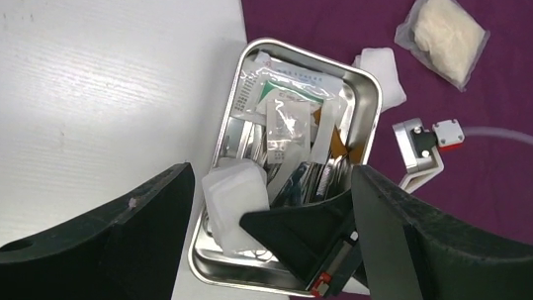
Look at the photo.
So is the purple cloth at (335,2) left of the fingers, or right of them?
Pretty sure it's right.
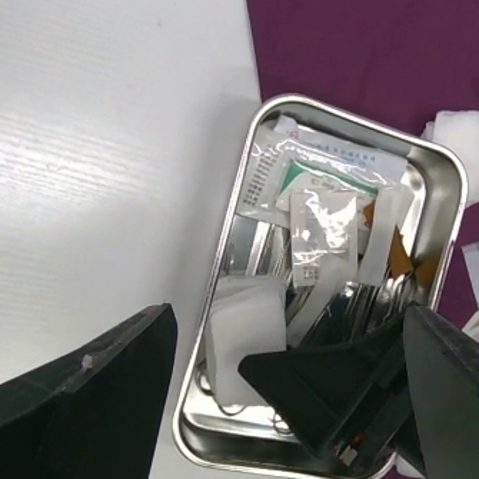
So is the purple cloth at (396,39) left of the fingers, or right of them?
Pretty sure it's right.
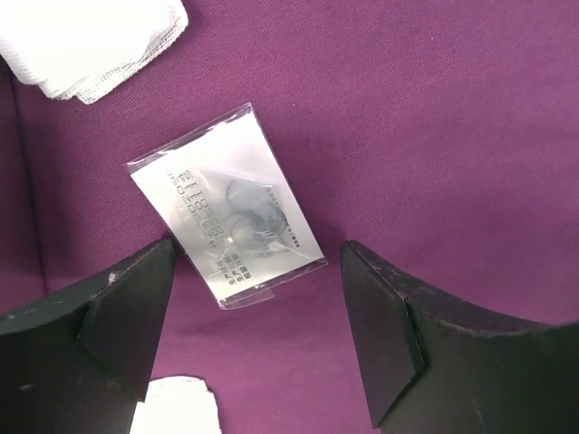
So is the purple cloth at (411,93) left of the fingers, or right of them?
Pretty sure it's right.
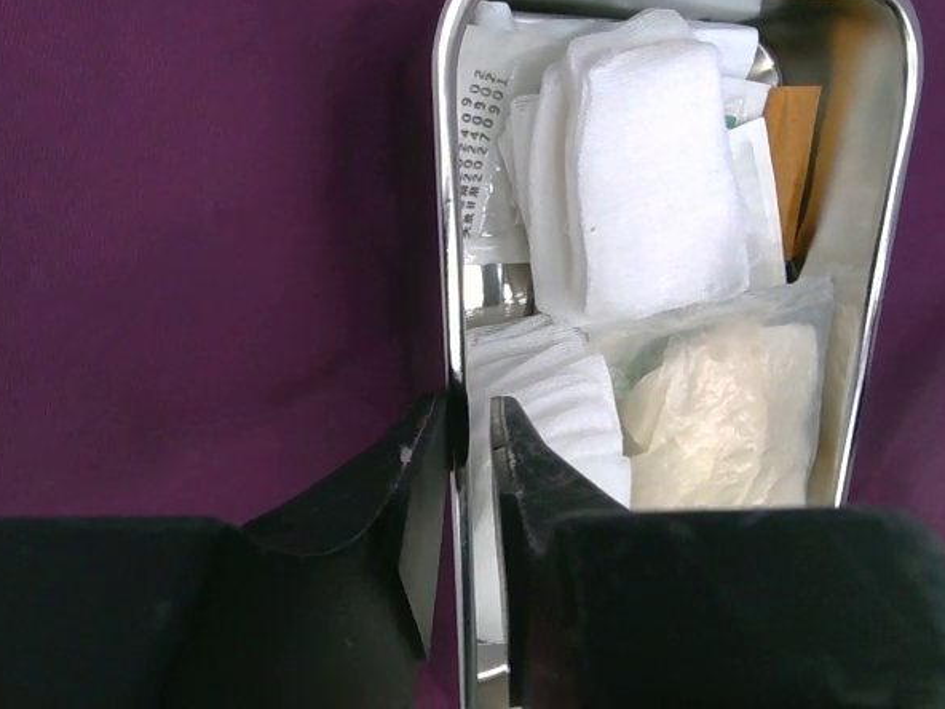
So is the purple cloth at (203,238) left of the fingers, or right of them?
Pretty sure it's left.
